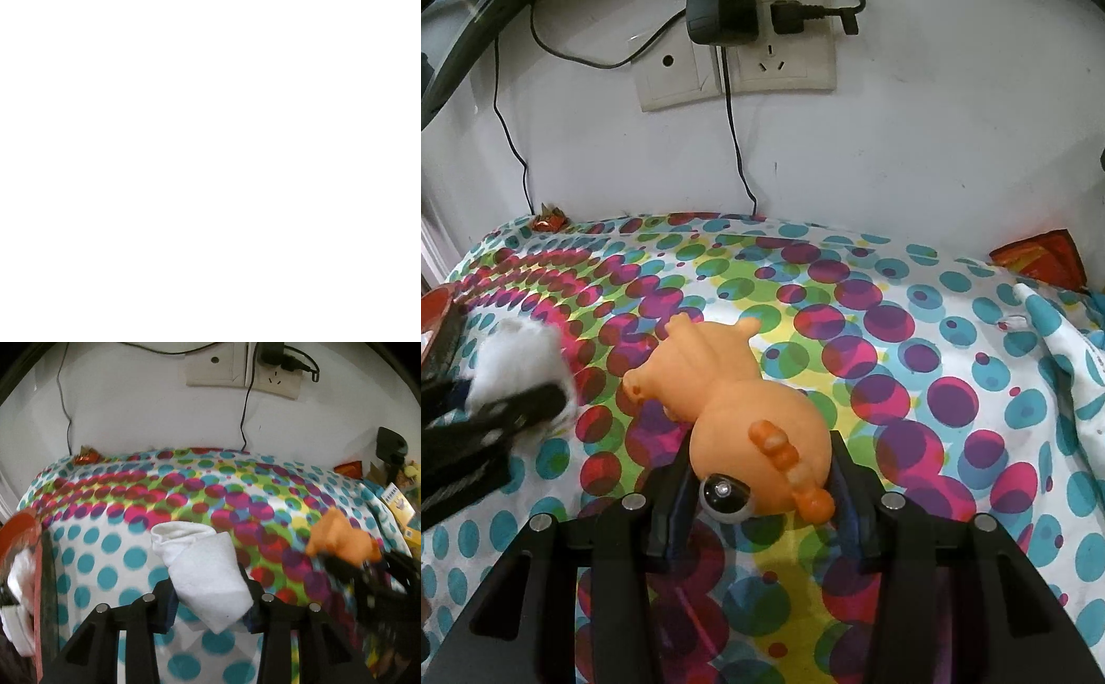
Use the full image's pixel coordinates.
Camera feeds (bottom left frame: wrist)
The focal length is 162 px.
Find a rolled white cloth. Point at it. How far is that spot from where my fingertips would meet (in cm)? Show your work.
Where the fingertips would meet: at (207, 565), depth ≈ 13.1 cm
Rolled white cloth: at (204, 565), depth ≈ 8.9 cm
Ahead = object depth − fingertip depth = 8.9 − 13.1 = -4.2 cm
Right of the fingertips ≈ -0.1 cm
Down from the fingertips ≈ -1.1 cm
Total distance = √(ahead² + right² + down²) = √((-4.2)² + (-0.1)² + (-1.1)²) = 4.3 cm
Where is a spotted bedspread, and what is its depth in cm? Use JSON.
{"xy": [110, 550], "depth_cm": 14.1}
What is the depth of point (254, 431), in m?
0.23
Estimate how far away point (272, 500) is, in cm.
18.6
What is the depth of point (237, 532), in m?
0.16
